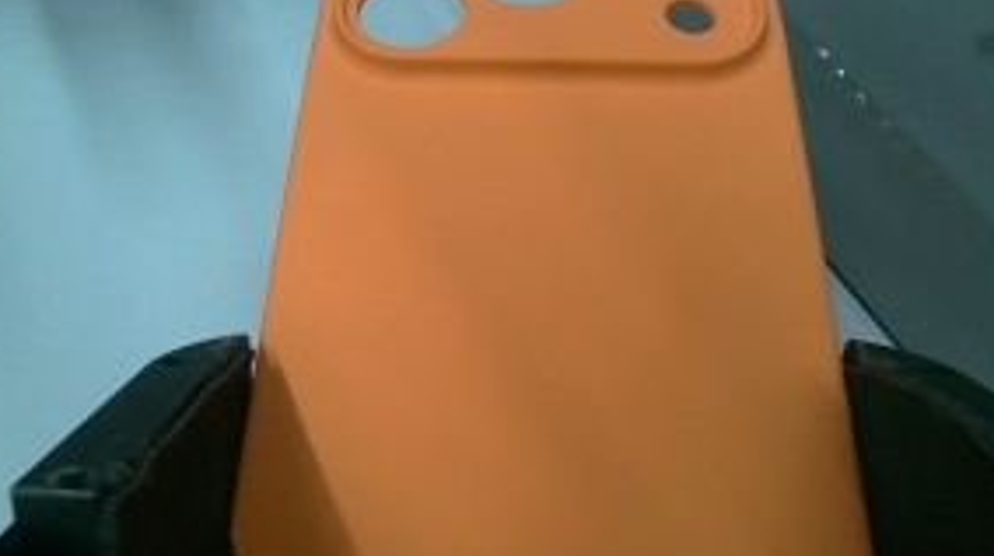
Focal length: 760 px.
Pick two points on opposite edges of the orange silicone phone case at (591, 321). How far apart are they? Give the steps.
Physical span ≈ 6.2 cm
Edges: (267, 321), (831, 321)
Apparent span = 831 - 267 = 564 px
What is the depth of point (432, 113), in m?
0.096
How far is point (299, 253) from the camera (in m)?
0.089
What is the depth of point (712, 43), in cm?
9.8
